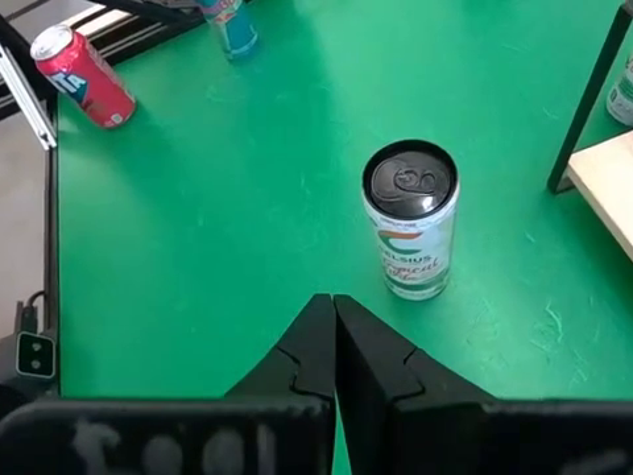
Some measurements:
Question: Not the length, the width: how wide is the tall can seen at column 412, row 185, in cm? Answer in a sentence.
Answer: The width across the tall can seen at column 412, row 185 works out to 4.9 centimeters.

Question: depth of the slim blue aluminium can seen at column 236, row 40
In cm, please. Answer in a sentence.
Answer: The scene depth at the slim blue aluminium can seen at column 236, row 40 is 55.4 centimeters.

